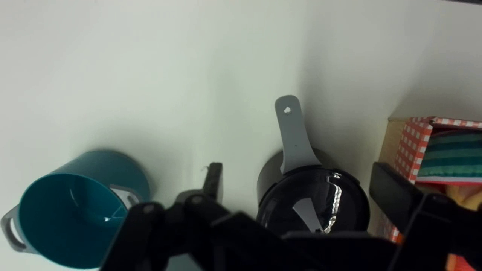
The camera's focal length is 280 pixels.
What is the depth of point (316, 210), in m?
0.279
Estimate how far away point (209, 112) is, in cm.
33.2
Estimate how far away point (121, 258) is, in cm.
8.4
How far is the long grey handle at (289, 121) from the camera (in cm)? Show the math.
Physical span ~ 7.5 cm
Edges: (283, 96), (301, 167)
Span in the image = sqrt((301 - 283)**2 + (167 - 96)**2) = 73 px
Distance = focal length * physical span / span in the image = 280 * 7.5 / 73 = 28.8 cm
